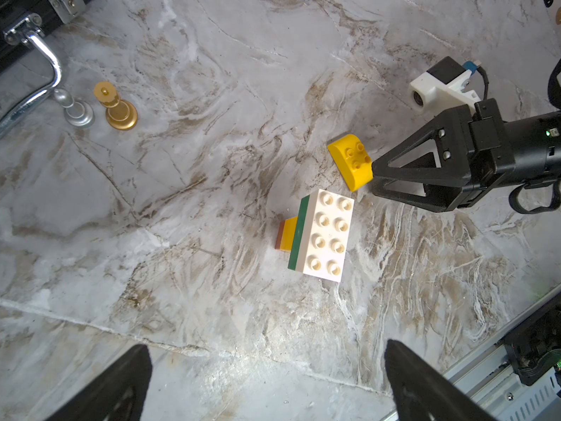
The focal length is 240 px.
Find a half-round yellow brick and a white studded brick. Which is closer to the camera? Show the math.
Half-round yellow brick: at (351, 161), depth ≈ 28.7 cm
White studded brick: at (322, 238), depth ≈ 18.3 cm
Compare the depths: 18.3 < 28.7
Closer to the camera: white studded brick
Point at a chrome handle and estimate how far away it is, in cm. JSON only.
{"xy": [57, 68], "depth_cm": 22.7}
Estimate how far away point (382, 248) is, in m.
0.310
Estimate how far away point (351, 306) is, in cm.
29.3
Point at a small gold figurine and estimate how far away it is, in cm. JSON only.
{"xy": [118, 106], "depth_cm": 22.4}
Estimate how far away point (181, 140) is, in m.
0.262
